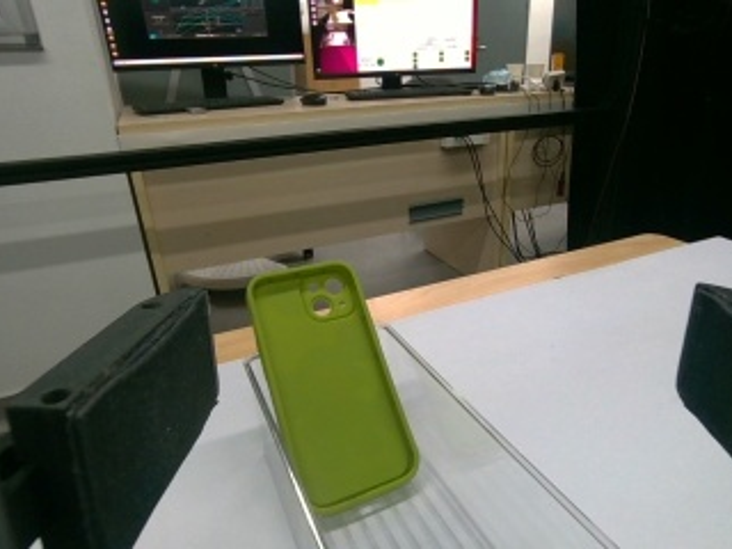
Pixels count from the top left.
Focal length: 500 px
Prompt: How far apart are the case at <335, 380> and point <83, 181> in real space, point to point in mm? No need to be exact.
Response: Around 1207 mm.

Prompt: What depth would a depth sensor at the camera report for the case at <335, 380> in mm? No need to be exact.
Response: Around 318 mm.

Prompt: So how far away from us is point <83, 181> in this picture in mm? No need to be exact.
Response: Around 1266 mm.

